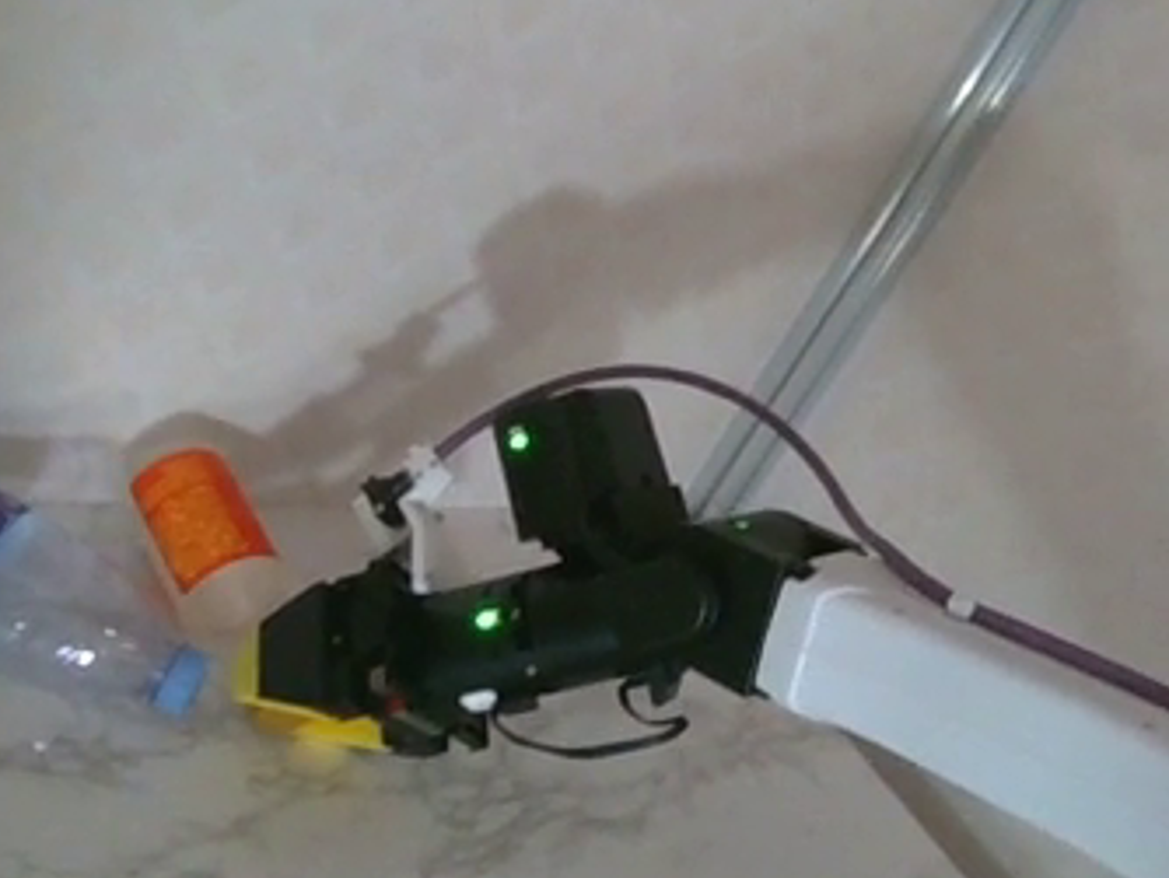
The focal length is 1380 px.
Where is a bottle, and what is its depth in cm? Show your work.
Position in the image: (211, 554)
Opposite edges: (152, 555), (249, 506)
Apparent size = √((249 − 152)² + (555 − 506)²) = 109 px
Actual size ≈ 5.3 cm
Distance from the camera = focal length × actual size / apparent size = 1380 × 5.3 / 109 = 67.1 cm
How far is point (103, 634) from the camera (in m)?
0.63
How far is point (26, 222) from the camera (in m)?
0.62
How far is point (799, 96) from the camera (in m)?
0.84
